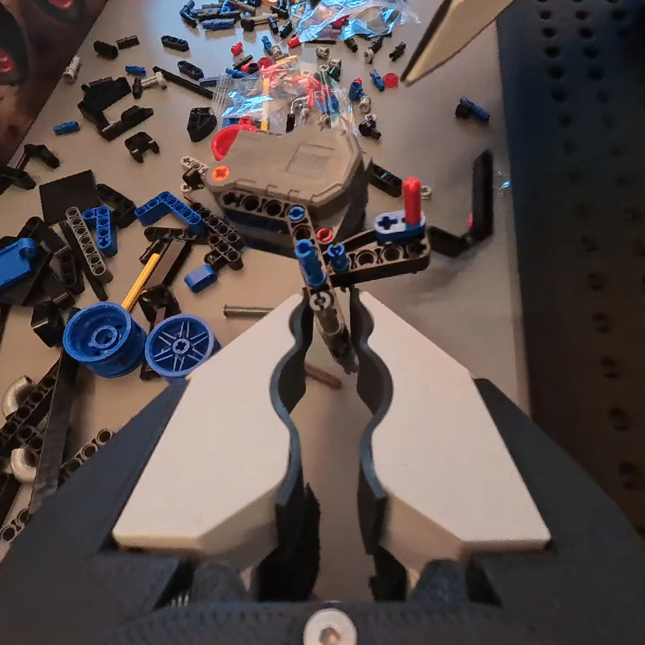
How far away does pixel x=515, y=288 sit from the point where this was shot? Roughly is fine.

It's about 0.22 m away.

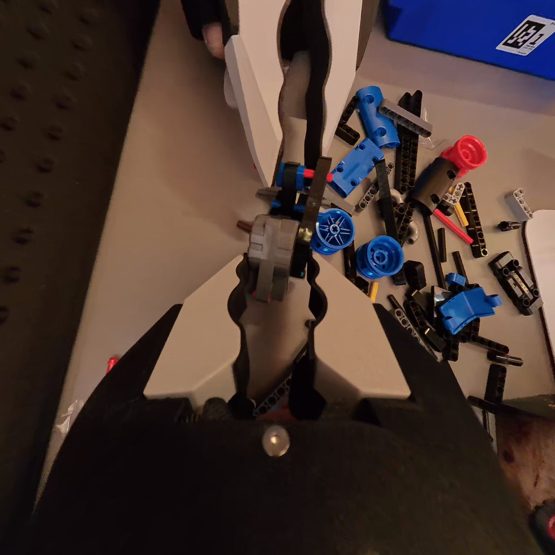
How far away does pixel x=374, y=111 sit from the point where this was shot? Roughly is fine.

It's about 0.21 m away.

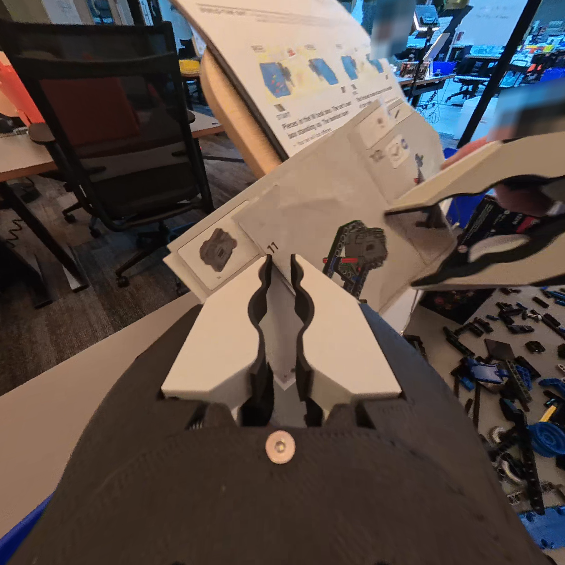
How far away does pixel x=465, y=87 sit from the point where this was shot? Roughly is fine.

It's about 4.80 m away.

